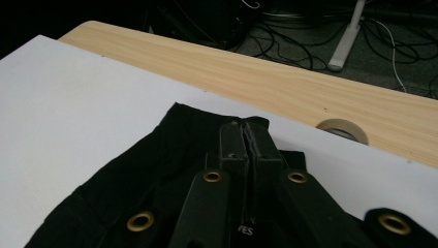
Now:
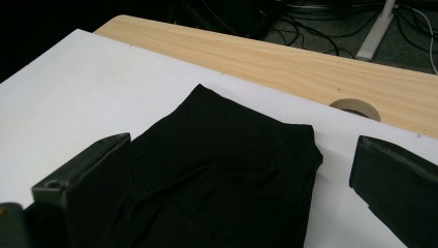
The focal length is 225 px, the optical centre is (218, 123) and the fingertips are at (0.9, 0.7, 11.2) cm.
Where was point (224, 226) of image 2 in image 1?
out of view
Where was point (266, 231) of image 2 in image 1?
out of view
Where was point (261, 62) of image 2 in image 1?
[245, 77]
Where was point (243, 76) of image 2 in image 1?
[226, 92]
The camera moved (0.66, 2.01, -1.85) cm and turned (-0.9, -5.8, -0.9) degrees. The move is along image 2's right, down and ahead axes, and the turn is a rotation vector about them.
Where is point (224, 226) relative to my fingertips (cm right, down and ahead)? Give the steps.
Same point in image 1: out of view, so can't triangulate
Depth ≈ 15.3 cm
Right of the camera = (x - centre x) * depth / focal length = (224 - 218) * 15.3 / 225 = 0.4 cm
Down from the camera = (y - centre y) * depth / focal length = (226 - 123) * 15.3 / 225 = 7.0 cm
From the fingertips = (right, down, depth) - fingertips = (0.4, 7.0, 15.3) - (0.9, 0.7, 11.2) = (-0.5, 6.3, 4.1) cm
Between the fingers? no
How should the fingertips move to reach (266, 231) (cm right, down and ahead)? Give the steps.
Same point in image 1: out of view, so can't triangulate
Depth ≈ 14.5 cm
Right of the camera = (x - centre x) * depth / focal length = (266 - 218) * 14.5 / 225 = 3.1 cm
Down from the camera = (y - centre y) * depth / focal length = (231 - 123) * 14.5 / 225 = 7.0 cm
From the fingertips = (right, down, depth) - fingertips = (3.1, 7.0, 14.5) - (0.9, 0.7, 11.2) = (2.2, 6.3, 3.3) cm
Between the fingers? no
